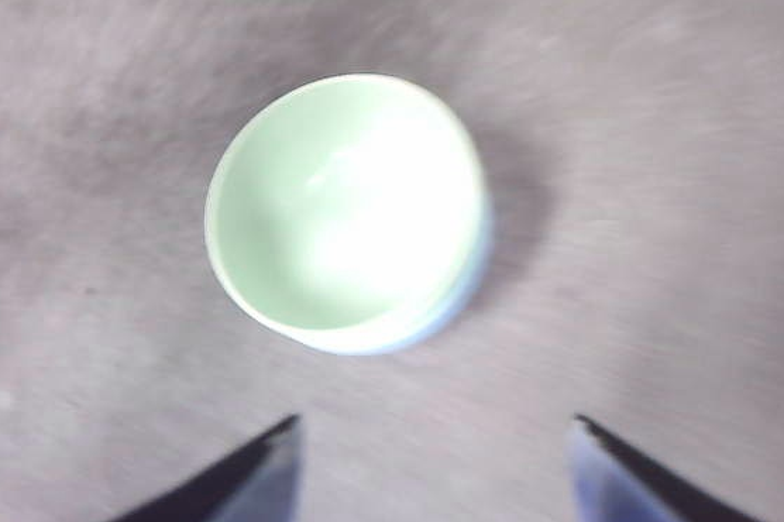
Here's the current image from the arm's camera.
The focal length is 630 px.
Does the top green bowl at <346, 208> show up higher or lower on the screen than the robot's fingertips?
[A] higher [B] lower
[A]
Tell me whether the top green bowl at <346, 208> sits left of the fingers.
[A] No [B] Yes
[B]
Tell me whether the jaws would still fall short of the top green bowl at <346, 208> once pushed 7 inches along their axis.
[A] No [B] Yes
[B]
